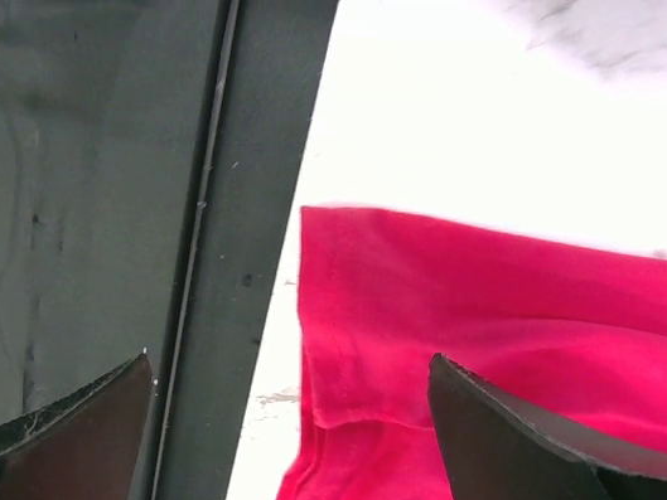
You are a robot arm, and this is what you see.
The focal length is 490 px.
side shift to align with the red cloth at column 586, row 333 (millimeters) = 112 to the right
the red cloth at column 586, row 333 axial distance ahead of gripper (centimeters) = 2.8
